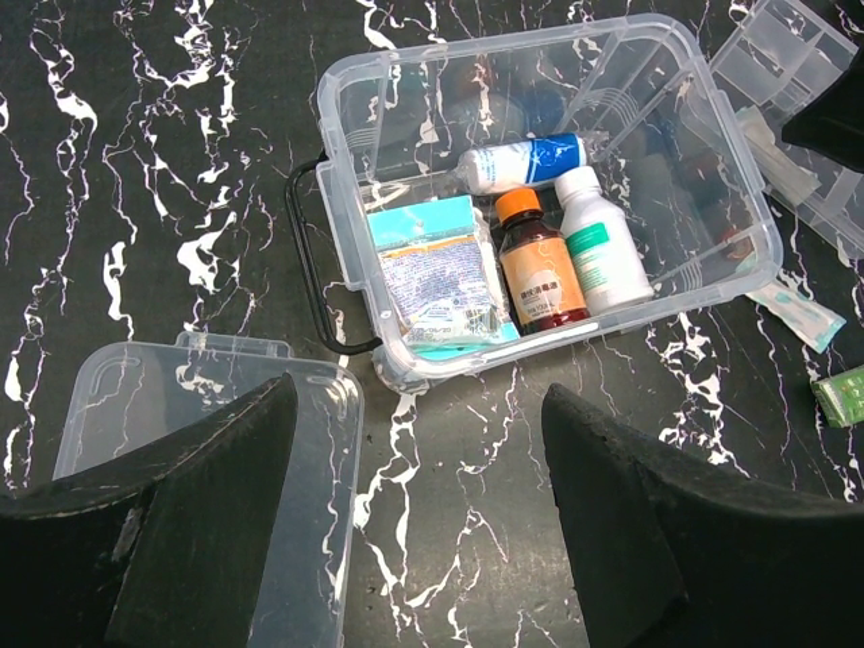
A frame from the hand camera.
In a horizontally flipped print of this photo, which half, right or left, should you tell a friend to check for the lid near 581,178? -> left
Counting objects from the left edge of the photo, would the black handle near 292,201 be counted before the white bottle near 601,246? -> yes
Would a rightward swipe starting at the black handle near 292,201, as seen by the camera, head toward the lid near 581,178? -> yes
